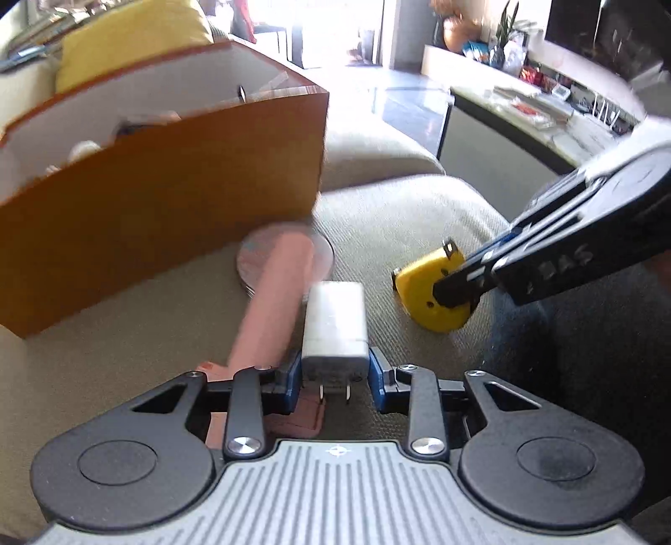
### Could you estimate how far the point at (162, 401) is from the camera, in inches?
Approx. 3.1 in.

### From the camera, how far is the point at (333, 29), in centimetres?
Approx. 222.0 cm.

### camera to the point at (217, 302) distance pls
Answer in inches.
Approx. 8.1 in.

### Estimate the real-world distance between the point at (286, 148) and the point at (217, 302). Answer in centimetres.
Approx. 11.8 cm.

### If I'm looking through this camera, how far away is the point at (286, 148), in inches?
Approx. 8.0 in.

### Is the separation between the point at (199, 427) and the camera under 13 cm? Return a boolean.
True

